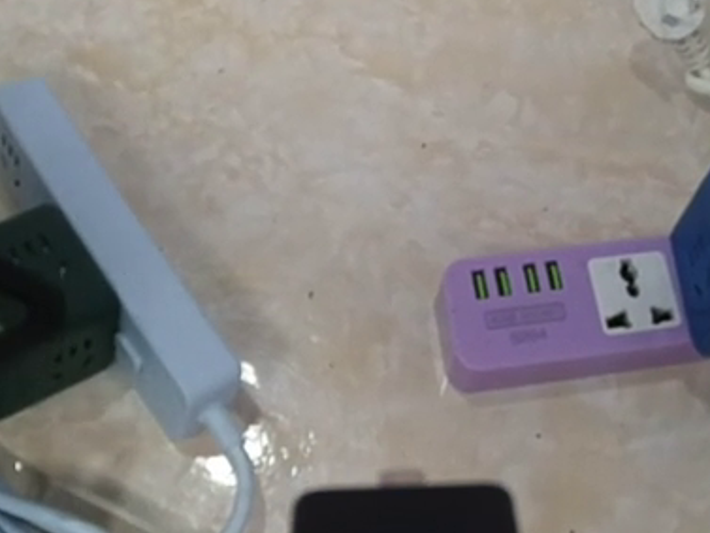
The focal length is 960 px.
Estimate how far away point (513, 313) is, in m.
0.382
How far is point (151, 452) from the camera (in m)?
0.383
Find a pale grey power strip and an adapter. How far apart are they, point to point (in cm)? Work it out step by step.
Pale grey power strip: pixel (177, 358), depth: about 35.1 cm
Adapter: pixel (580, 311), depth: about 38.4 cm
Difference in the image plane: about 15.6 cm
Depth difference = 38.4 - 35.1 = 3.3 cm
Straight-line distance = sqrt(difference in the image plane^2 + depth difference^2) = sqrt(15.6^2 + 3.3^2) = 15.9 cm
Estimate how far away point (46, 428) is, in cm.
38.4
